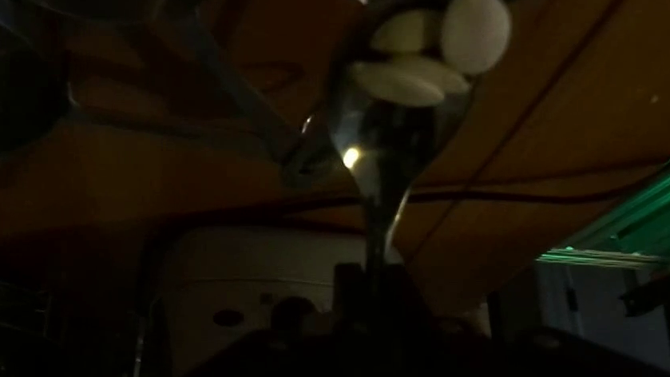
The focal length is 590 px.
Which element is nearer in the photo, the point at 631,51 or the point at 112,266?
the point at 631,51

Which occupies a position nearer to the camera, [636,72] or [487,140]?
[636,72]

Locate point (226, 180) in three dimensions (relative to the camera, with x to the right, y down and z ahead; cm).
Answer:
(-5.5, -0.4, 29.3)

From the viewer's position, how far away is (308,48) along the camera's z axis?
0.213m

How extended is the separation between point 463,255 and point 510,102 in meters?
0.154

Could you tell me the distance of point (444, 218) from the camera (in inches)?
12.82

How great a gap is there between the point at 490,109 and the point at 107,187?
191 mm

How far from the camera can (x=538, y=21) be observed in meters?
0.201

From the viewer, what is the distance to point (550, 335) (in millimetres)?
125

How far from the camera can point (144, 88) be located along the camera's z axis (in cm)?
22.9

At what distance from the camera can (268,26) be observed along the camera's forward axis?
202 mm

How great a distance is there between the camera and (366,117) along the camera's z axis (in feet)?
0.472

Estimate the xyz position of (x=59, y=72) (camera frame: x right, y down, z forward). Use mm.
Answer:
(-80, -34, 164)

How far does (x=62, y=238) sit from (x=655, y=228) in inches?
19.73

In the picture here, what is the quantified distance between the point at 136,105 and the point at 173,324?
0.425 ft

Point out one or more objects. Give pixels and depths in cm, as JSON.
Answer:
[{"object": "spoon", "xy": [394, 137], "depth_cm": 14.4}]

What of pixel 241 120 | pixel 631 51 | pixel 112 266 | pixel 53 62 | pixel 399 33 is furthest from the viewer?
pixel 112 266

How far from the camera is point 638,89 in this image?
234mm
